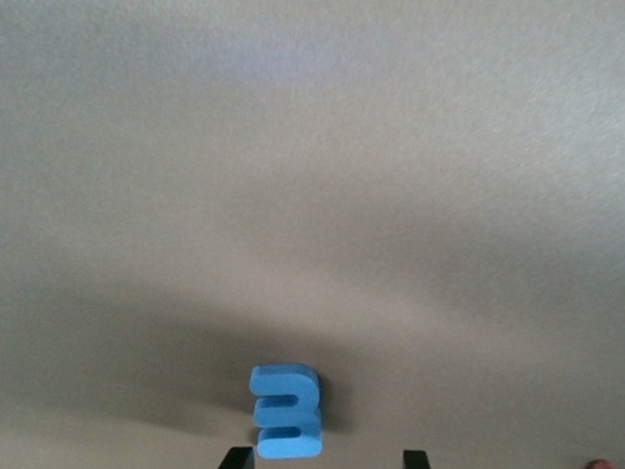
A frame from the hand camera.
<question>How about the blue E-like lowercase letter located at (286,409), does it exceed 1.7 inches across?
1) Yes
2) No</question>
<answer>2) No</answer>
